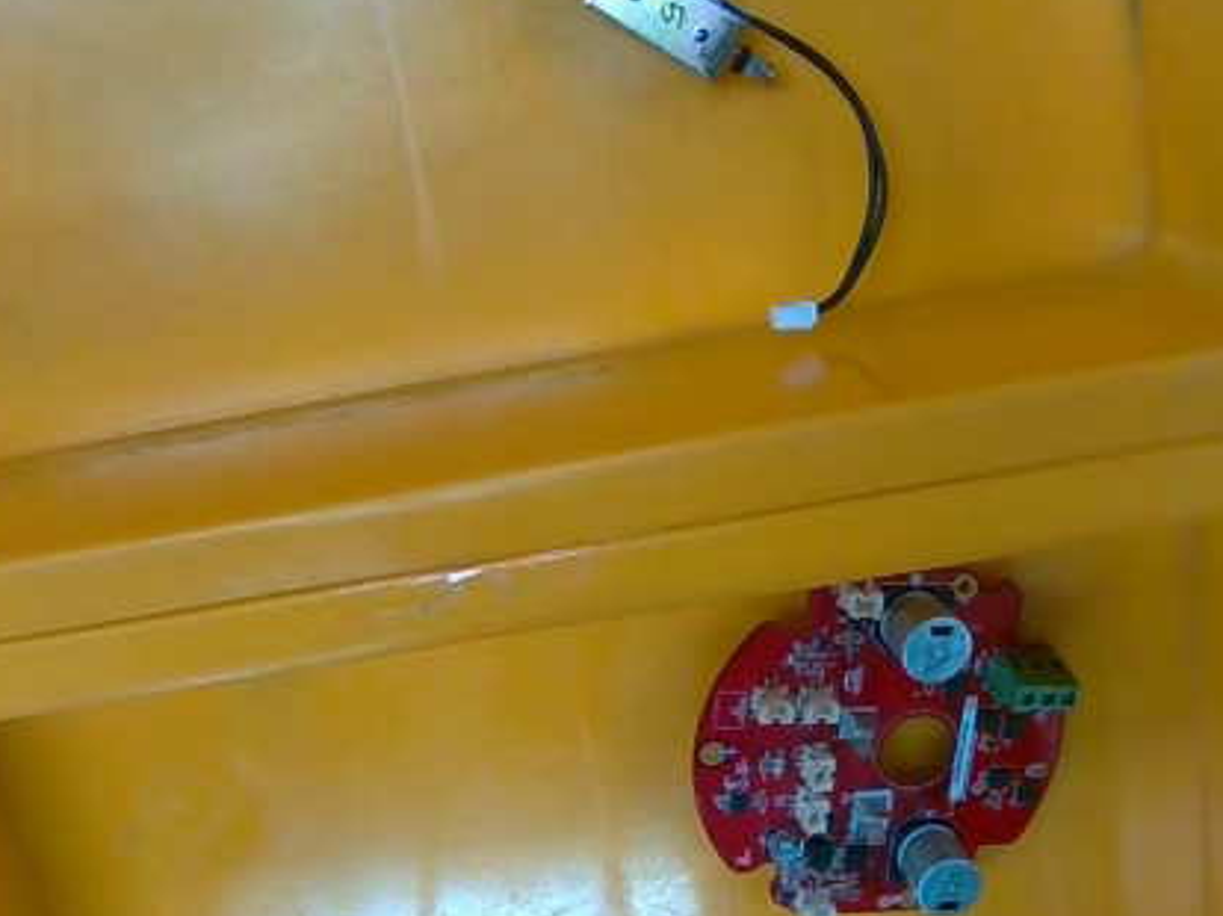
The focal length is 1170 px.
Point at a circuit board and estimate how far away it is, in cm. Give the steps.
Pixel: (796, 757)
Endpoints: (695, 777), (1062, 715)
Size in pixels = sqrt((1062 - 695)^2 + (777 - 715)^2) = 372 px
True size: about 9.0 cm
Depth = focal length * true size / size in pixels = 1170 * 9.0 / 372 = 28.3 cm
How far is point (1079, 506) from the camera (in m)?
0.199
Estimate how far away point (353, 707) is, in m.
0.284
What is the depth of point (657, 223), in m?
0.250
